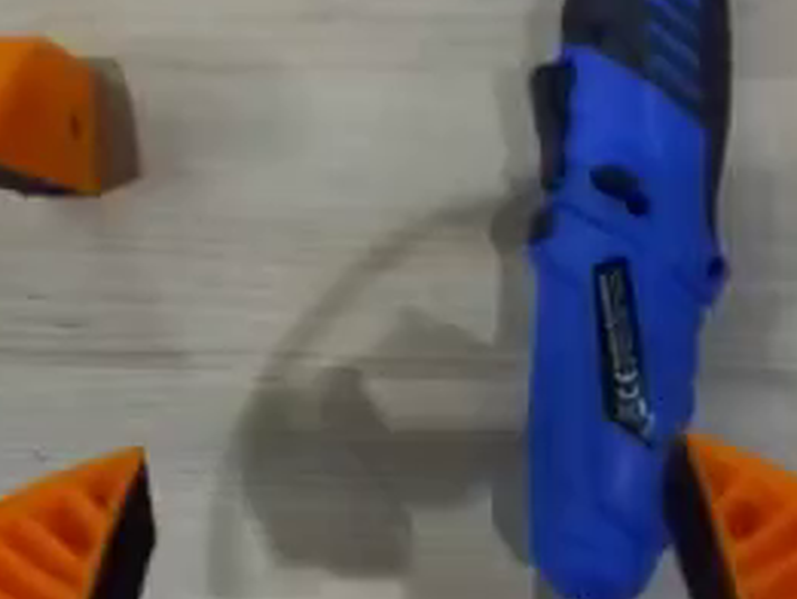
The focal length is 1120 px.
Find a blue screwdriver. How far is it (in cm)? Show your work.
Pixel: (630, 96)
Endpoints: (535, 276), (721, 279)
Apparent size = √((721 - 535)² + (279 - 276)²) = 186 px
Actual size ≈ 5.3 cm
Distance = focal length · actual size / apparent size = 1120 · 5.3 / 186 = 31.9 cm
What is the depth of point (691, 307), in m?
0.307
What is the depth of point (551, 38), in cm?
33.6
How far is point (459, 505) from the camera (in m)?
0.351
